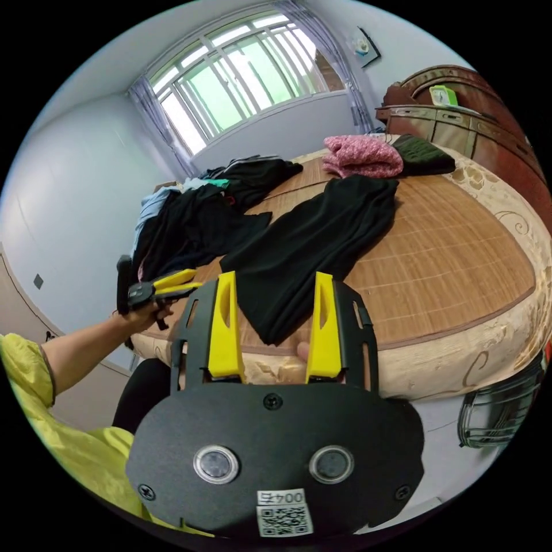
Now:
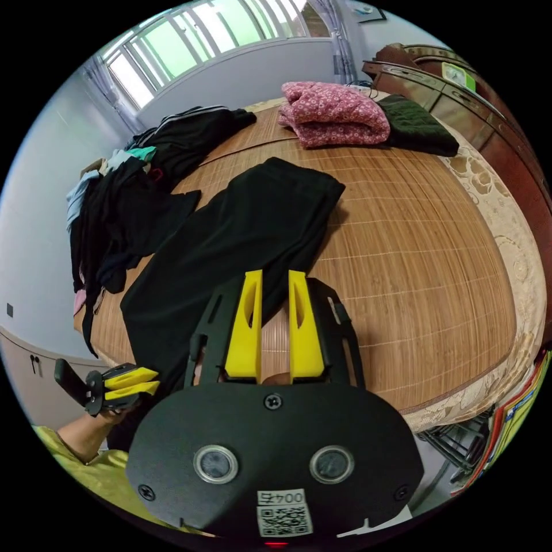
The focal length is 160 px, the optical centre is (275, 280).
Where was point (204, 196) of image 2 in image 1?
[274, 217]
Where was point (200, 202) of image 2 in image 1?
[272, 220]
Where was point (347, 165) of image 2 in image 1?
hidden
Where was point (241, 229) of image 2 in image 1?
[314, 227]
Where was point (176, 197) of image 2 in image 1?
[249, 217]
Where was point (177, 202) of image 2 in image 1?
[251, 220]
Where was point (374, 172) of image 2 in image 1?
[397, 193]
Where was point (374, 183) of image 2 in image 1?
[398, 199]
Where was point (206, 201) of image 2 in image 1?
[277, 219]
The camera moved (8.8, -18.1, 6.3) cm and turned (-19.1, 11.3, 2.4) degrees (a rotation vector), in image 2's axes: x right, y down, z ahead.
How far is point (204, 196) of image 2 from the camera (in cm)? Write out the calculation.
In image 1: (274, 217)
Lens distortion: too large to triangulate
Depth ≈ 40.7 cm
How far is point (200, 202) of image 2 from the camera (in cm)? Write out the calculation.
In image 1: (272, 220)
Lens distortion: too large to triangulate
Depth ≈ 40.2 cm
